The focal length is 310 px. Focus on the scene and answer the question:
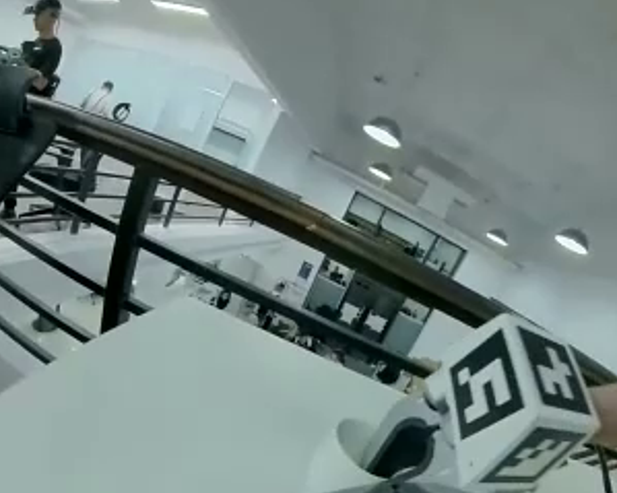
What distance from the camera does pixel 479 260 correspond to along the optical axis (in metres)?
6.919

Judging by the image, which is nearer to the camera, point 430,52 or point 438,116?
point 430,52

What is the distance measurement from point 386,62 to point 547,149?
2622 millimetres

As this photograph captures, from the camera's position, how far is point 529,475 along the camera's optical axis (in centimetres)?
12.0

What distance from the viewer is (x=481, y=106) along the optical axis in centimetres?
402.4

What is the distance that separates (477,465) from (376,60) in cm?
513.0

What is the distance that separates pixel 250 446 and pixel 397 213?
7.118 m

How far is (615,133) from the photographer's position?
2737mm

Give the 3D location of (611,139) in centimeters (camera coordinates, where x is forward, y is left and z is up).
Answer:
(285.0, -359.2, 167.2)

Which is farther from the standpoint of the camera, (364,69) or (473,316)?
(364,69)

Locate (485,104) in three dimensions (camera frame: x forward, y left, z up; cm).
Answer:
(393.8, -230.7, 213.6)

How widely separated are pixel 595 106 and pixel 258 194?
4193 millimetres

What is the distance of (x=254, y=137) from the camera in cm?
562.7

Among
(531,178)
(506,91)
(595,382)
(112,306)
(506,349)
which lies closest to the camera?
(506,349)

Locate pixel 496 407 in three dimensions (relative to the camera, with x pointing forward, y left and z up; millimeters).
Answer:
(129, -98, -83)

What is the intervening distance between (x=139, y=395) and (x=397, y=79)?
5146mm

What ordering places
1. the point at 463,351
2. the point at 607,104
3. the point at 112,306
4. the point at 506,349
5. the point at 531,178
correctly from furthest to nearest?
the point at 531,178 → the point at 607,104 → the point at 112,306 → the point at 463,351 → the point at 506,349

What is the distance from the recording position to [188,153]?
75.4 cm

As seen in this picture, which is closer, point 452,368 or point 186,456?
point 452,368

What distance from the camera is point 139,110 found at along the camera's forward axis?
524.1cm

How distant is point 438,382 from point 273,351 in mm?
398

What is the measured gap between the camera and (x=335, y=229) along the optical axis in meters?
0.691

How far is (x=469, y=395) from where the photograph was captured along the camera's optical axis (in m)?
0.152
